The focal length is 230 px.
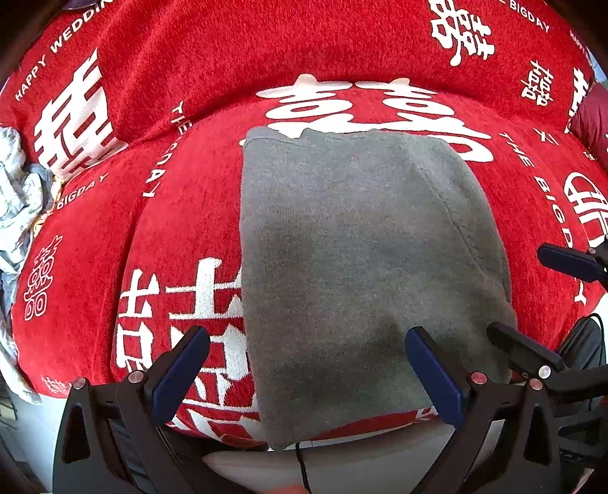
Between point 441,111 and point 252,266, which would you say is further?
point 441,111

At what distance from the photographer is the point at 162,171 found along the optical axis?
12.59 inches

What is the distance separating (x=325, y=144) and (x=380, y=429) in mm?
293

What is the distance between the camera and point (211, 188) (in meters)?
0.26

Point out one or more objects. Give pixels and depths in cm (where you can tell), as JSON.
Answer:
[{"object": "grey knit garment", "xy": [353, 258], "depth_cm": 14.4}, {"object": "red cushion cover", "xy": [171, 212], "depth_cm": 25.4}, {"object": "red backrest", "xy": [265, 41]}]

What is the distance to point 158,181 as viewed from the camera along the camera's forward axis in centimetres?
30.7

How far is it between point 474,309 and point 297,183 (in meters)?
0.17

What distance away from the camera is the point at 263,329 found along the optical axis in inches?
5.32

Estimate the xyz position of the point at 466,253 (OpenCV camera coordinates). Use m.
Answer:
(0.116, -0.003, 0.138)

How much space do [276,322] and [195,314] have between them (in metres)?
0.10

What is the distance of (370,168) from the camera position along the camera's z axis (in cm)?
18.8

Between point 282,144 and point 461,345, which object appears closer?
point 461,345

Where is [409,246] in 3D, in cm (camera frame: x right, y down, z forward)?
(7.0, -0.8, 14.6)

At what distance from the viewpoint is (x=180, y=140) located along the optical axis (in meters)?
0.36

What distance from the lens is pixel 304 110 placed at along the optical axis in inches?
12.76

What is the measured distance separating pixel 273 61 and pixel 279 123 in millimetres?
131

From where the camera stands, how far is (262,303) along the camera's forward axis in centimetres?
14.0

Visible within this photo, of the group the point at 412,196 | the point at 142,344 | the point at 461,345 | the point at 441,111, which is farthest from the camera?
the point at 441,111
